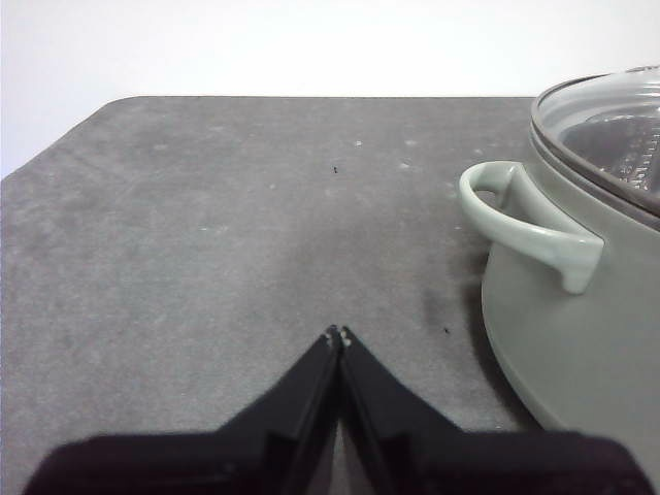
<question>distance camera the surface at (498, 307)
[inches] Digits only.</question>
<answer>10</answer>
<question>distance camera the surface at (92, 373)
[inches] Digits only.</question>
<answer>11</answer>
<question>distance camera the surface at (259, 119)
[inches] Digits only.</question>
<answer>26</answer>
